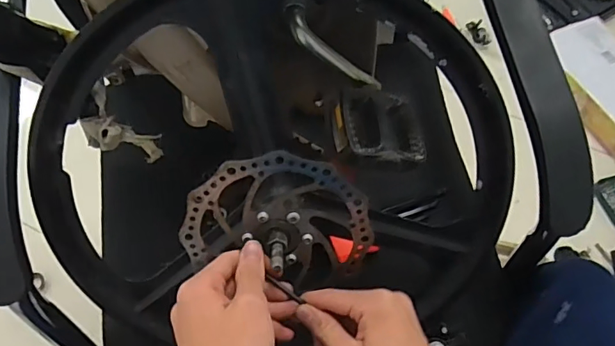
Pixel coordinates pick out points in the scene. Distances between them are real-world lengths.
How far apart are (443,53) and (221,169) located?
0.627ft

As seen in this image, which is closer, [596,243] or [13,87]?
[13,87]

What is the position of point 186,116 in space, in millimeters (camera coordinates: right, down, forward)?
(-133, -62, 537)

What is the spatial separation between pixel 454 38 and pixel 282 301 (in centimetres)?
24.0

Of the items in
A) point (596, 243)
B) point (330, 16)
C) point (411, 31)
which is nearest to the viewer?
point (411, 31)

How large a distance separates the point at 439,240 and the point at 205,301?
0.241 meters

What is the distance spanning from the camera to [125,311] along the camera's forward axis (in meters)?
0.497

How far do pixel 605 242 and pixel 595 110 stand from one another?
30.9 centimetres

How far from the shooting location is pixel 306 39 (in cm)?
39.4

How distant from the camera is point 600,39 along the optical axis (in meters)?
1.217

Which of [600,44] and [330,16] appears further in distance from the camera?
[600,44]

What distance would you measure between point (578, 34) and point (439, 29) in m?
1.107

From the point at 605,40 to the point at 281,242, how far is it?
118.7 centimetres

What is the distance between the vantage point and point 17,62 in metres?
0.435

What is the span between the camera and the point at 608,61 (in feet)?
3.963

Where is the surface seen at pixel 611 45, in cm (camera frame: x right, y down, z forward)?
(75.4, -31.7, 120.4)

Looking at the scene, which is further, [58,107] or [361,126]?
[361,126]

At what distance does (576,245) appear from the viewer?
1.055 m

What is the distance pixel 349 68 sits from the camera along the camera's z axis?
0.417m

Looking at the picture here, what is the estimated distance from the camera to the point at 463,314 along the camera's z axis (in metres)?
0.526

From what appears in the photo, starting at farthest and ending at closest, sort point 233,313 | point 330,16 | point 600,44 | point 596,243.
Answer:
point 600,44 → point 596,243 → point 330,16 → point 233,313

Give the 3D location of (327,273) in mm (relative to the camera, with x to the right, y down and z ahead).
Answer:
(17, 86, 417)

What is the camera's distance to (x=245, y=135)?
40.2 centimetres
